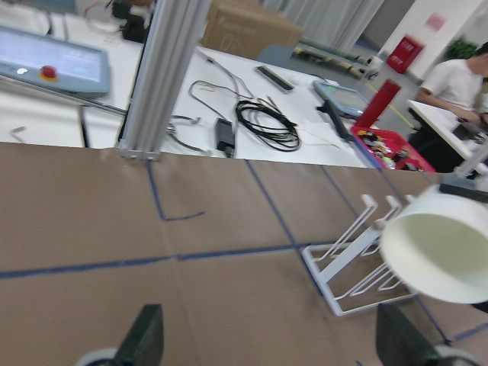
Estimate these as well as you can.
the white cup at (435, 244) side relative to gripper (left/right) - right
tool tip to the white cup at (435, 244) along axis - 16.5 cm
